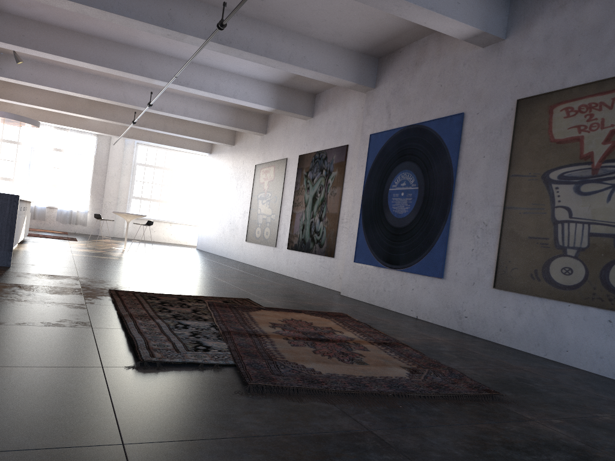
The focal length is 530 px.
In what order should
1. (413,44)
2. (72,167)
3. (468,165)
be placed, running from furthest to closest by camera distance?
(72,167)
(413,44)
(468,165)

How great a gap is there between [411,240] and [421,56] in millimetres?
2679

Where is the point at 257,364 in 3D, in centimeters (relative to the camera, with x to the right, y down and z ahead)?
(-46, 78, 337)

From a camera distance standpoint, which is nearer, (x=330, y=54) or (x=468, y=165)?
(x=468, y=165)

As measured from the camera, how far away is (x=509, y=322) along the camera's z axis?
5672 millimetres

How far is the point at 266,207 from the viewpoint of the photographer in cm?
1338

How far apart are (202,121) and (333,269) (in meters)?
6.00

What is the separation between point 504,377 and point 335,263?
19.3 ft

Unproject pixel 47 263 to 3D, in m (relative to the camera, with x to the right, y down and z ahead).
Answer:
(-4.27, 0.33, 8.02)

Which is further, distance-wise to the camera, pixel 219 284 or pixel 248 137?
pixel 248 137

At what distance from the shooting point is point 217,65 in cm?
1026

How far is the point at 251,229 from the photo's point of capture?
1418cm

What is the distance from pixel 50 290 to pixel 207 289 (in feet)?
7.21

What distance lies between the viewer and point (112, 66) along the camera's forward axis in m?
9.60

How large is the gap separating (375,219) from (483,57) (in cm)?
285

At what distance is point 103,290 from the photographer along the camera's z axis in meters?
5.97

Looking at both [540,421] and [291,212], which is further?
[291,212]

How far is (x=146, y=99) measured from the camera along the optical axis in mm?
12645

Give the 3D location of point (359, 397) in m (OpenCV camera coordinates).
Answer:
(0.17, 0.88, 3.03)

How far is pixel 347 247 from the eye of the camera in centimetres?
899

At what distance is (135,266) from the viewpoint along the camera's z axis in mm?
9338

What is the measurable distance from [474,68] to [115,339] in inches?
206

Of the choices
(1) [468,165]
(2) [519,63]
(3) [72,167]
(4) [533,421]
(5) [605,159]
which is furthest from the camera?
(3) [72,167]
